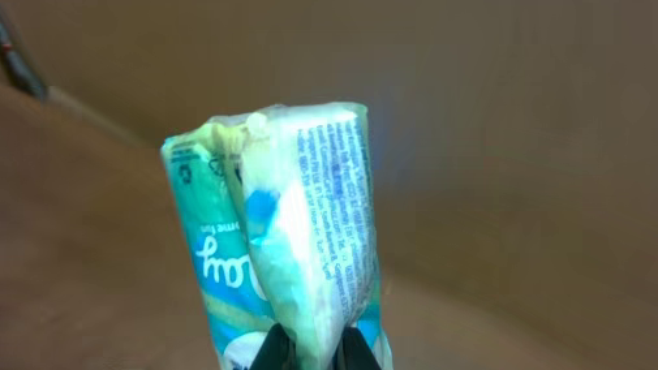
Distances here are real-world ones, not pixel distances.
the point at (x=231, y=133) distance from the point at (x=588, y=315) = 500 millimeters.
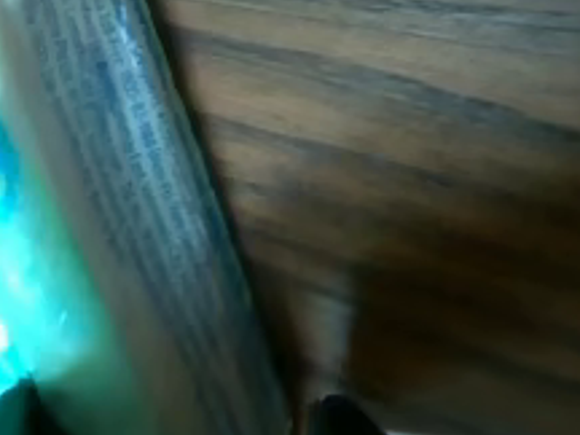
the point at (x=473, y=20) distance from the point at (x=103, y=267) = 42 millimeters.
